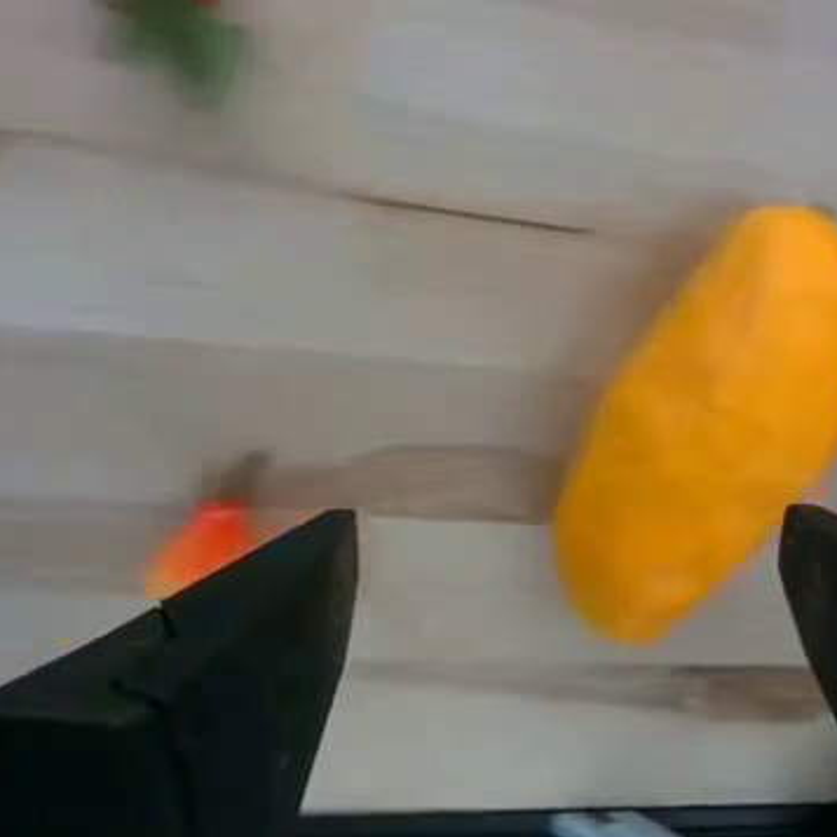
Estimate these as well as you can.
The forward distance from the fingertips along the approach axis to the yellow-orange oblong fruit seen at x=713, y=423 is 2.7 inches.
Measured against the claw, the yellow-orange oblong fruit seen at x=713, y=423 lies right.
